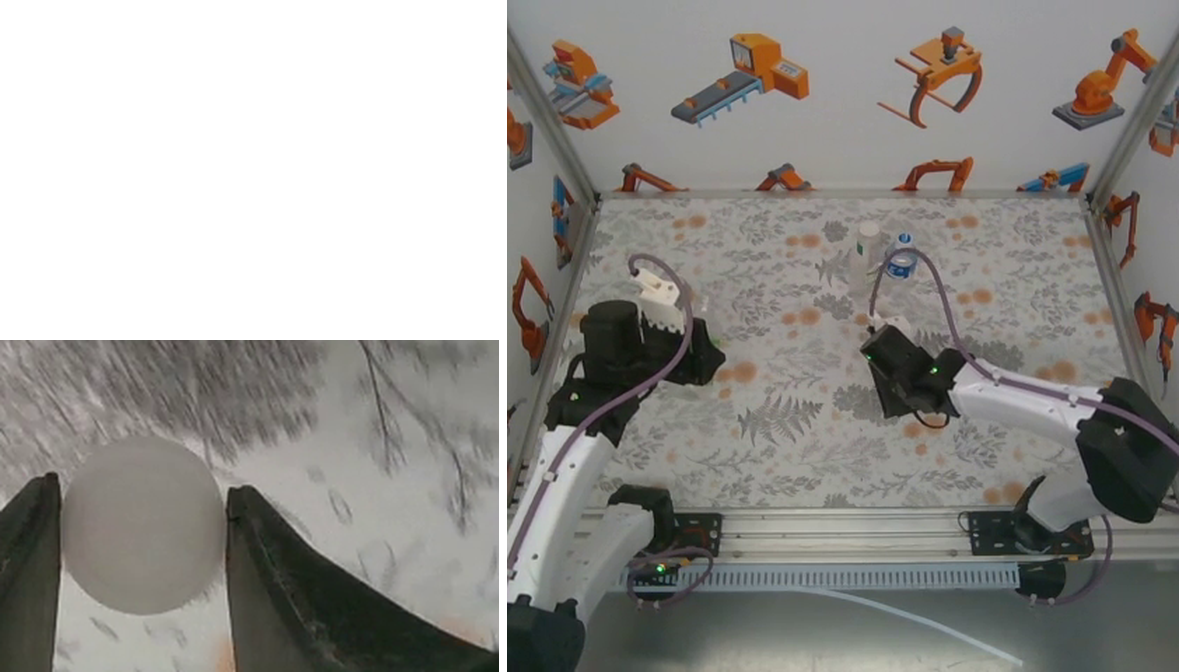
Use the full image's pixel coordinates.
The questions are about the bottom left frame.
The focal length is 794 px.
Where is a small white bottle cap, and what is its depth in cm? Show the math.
Pixel: (145, 522)
Endpoints: (139, 614), (148, 437)
Span in pixels = √((148 - 139)² + (614 - 437)²) = 177 px
Real span ≈ 3.3 cm
Depth = focal length · real span / span in pixels = 794 · 3.3 / 177 = 14.8 cm
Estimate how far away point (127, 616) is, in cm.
20.9
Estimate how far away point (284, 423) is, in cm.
19.0
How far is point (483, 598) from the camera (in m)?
0.206
